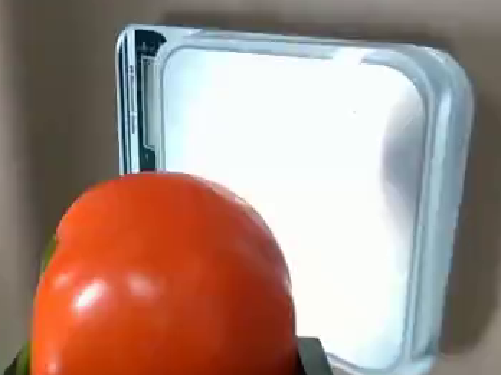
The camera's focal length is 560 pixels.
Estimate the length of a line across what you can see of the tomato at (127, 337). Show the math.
Actual size ≈ 6.0 cm
Edge pixels: (32, 337), (294, 337)
Size in the image = 294 − 32 = 262 px
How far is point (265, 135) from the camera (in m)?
0.25
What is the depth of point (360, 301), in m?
0.24
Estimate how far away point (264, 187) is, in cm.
25.9
